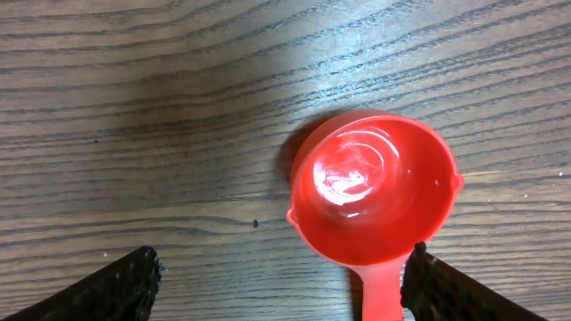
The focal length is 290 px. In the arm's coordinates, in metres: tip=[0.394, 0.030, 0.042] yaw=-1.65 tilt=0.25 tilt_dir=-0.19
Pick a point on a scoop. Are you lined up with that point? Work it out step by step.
Scoop: at (376, 187)
Spot straight below the gripper: (282, 209)
Offset right in the picture ≈ 0.043 m
Offset up in the picture ≈ 0.012 m
Picture right, in the arm's axes = (cos(yaw), sin(yaw)) = (cos(-1.65), sin(-1.65)) = (-0.079, -0.997)
Picture up, in the arm's axes = (-sin(yaw), cos(yaw)) = (0.997, -0.079)
Move = offset right × picture right + offset up × picture up = 0.043 × (-0.079, -0.997) + 0.012 × (0.997, -0.079) = (0.009, -0.044) m
New position = tip + move = (0.394, 0.030) + (0.009, -0.044) = (0.403, -0.014) m
Length of the move = √(0.009² + (-0.044)²) = 0.045 m
Lined up (within 0.02 m)? 0.045 ≥ 0.02, so no
